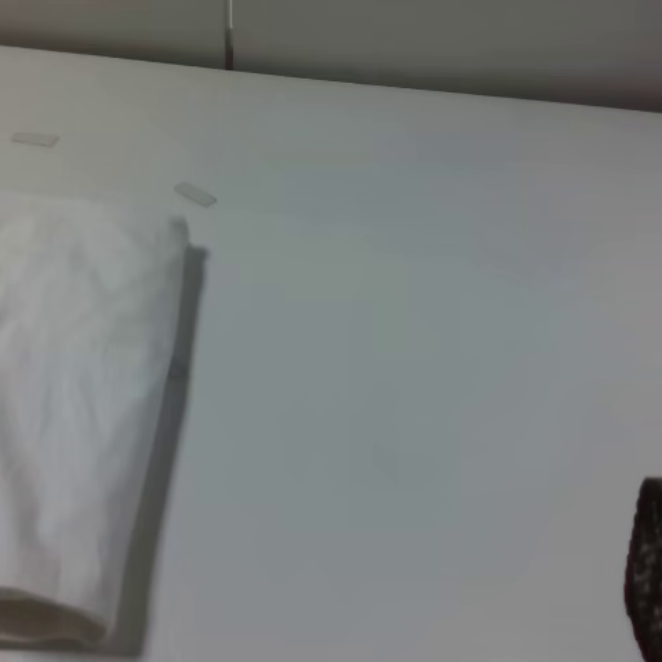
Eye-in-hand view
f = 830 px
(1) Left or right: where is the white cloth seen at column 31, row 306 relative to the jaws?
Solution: Left
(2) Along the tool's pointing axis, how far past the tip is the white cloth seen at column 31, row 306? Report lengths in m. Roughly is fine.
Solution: 0.30 m
